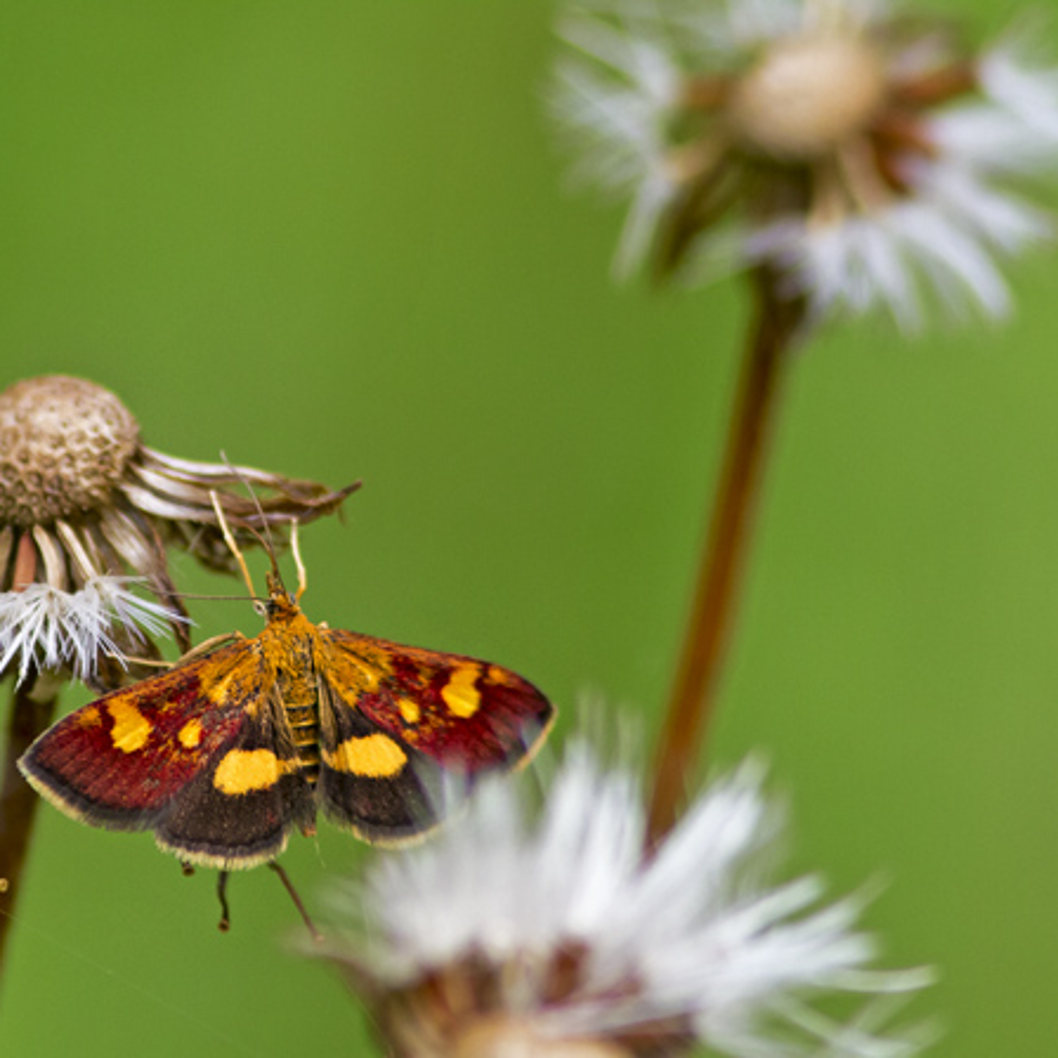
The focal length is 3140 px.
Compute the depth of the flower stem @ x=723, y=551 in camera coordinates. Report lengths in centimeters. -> approx. 11.1 centimetres
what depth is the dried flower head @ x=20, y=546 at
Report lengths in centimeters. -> approx. 9.2 centimetres
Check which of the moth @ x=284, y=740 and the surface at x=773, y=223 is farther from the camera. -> the surface at x=773, y=223
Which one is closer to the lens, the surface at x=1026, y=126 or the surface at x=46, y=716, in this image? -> the surface at x=46, y=716
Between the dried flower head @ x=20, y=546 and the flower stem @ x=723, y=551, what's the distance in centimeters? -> approx. 3.1 centimetres
